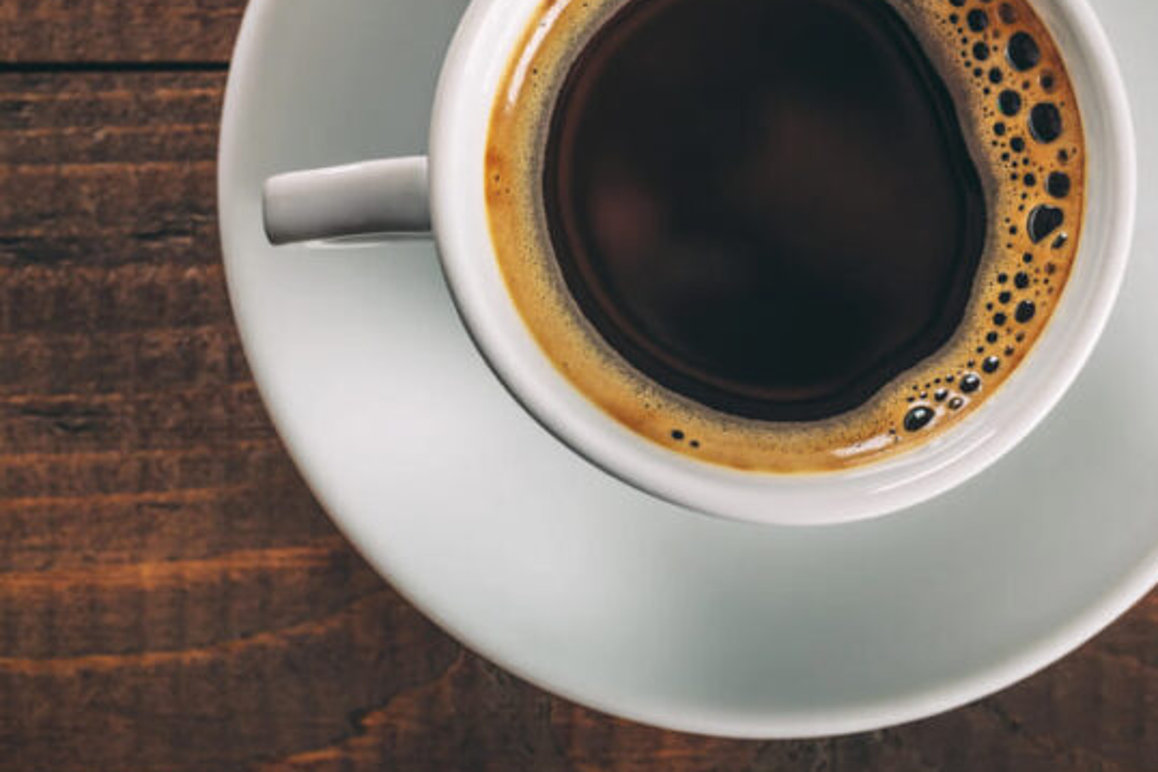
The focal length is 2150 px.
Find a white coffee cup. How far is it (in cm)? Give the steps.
Pixel: (483, 78)
Edge pixels: (270, 181), (1128, 201)
Span in pixels = √((1128 - 270)² + (201 - 181)²) = 858 px
Real span ≈ 10.5 cm
Distance from the camera = focal length · real span / span in pixels = 2150 · 10.5 / 858 = 26.3 cm
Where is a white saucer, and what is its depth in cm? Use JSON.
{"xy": [633, 549], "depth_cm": 28.8}
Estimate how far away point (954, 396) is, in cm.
28.6
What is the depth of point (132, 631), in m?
0.31
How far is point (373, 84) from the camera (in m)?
0.28
